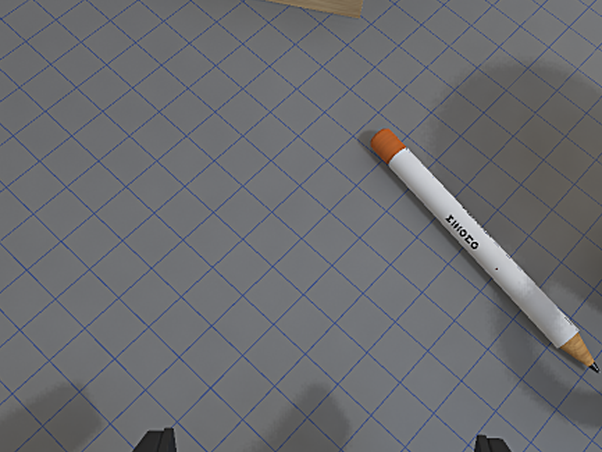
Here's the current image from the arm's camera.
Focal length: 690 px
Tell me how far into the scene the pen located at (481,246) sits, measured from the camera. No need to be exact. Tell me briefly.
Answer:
Around 0.22 metres.
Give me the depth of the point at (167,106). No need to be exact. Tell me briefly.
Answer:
0.25 metres from the camera.
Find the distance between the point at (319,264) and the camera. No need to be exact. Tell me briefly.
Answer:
0.23 metres, roughly.
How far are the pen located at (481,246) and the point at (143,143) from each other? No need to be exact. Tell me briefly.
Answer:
roughly 0.12 metres
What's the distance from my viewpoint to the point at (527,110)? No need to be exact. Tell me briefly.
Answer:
0.25 metres or so.
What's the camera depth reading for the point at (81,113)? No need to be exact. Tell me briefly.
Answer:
Roughly 0.24 metres from the viewpoint.
